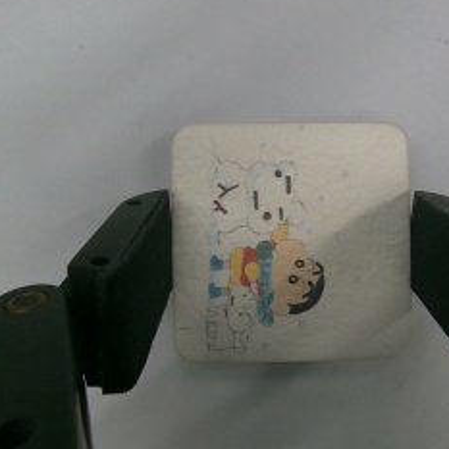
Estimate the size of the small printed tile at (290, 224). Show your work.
True size ≈ 5.2 cm
Endpoints: (290, 124), (290, 361)
Apparent size = 361 − 124 = 237 px
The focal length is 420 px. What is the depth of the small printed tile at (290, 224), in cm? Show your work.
Depth = focal length × true size / apparent size = 420 × 5.2 / 237 = 9.2 cm
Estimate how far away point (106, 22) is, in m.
0.115
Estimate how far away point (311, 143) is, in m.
0.091
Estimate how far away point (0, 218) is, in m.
0.112
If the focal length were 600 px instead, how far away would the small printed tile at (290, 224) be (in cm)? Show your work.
Depth = focal length × true size / apparent size = 600 × 5.2 / 237 = 13.2 cm
